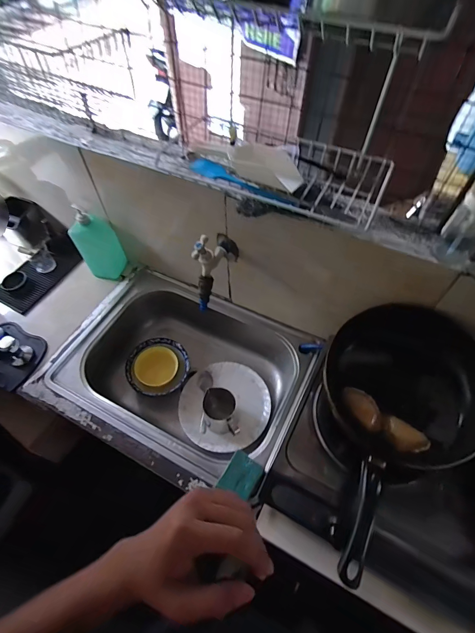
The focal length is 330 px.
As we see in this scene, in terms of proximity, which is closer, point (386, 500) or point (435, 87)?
point (435, 87)

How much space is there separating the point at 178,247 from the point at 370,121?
2.130ft

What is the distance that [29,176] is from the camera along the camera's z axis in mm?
1056

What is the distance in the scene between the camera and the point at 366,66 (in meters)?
0.463

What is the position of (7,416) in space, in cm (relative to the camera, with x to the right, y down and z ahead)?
(-68.1, 29.8, 98.4)

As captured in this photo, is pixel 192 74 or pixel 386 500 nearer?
pixel 192 74

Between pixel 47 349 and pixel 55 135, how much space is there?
1.712ft

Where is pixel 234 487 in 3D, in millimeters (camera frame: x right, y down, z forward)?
(-6, 336, 653)

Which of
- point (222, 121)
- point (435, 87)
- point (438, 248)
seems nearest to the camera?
point (435, 87)

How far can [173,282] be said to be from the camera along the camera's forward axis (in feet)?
3.300

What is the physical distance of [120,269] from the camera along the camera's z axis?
3.227 feet

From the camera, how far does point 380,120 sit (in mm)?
505

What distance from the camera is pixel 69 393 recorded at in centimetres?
79.3

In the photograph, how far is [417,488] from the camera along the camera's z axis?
66.4 cm

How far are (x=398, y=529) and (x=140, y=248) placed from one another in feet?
3.052

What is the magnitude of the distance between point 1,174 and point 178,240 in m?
0.580

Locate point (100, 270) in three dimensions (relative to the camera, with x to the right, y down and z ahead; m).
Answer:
(-0.390, -0.131, 0.943)

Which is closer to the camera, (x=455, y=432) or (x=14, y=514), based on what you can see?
(x=455, y=432)

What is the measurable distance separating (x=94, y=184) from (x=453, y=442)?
0.933m

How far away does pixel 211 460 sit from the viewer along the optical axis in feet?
2.366

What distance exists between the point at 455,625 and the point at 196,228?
1.023 meters

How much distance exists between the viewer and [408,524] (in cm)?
65.2

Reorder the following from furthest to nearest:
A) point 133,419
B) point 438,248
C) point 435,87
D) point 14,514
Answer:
point 14,514 > point 133,419 > point 438,248 > point 435,87
